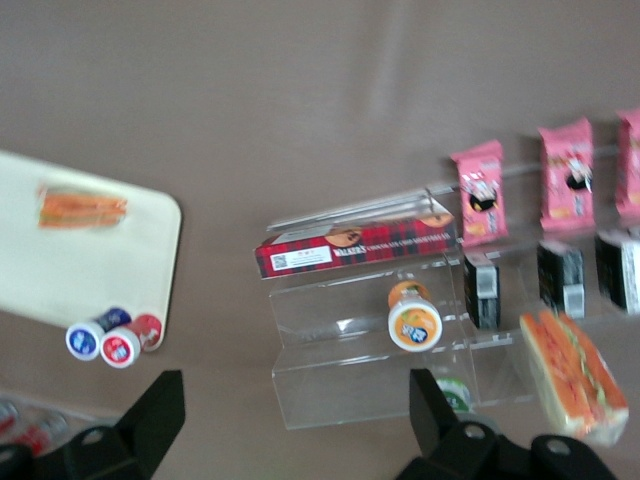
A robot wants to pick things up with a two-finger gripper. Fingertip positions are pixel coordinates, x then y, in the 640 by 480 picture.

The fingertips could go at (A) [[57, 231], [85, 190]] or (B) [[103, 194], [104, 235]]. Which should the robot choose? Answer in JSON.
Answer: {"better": "A", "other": "slips"}

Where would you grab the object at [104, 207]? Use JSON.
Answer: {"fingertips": [[78, 189], [80, 232]]}

